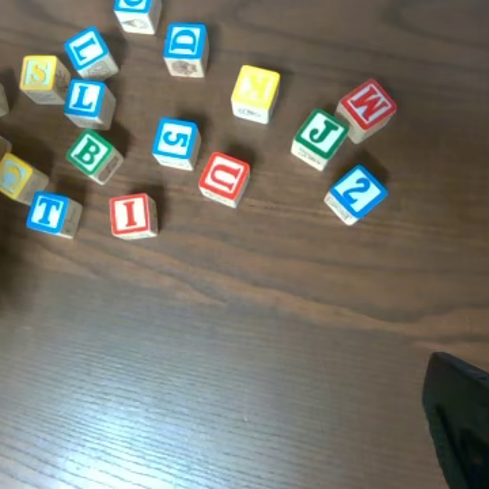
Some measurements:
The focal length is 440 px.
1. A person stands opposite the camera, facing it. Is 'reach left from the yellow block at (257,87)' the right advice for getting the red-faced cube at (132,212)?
No
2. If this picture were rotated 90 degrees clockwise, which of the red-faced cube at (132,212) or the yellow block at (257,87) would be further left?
The red-faced cube
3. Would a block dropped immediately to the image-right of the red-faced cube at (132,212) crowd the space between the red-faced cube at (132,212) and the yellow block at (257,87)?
Yes
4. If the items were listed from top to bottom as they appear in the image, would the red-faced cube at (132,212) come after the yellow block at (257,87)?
Yes
